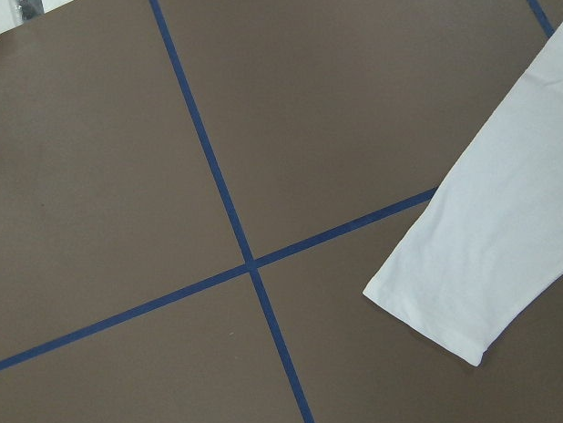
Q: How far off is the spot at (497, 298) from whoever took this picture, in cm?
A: Roughly 43.0 cm
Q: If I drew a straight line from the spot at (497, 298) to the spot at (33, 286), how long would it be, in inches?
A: Roughly 20.1 in
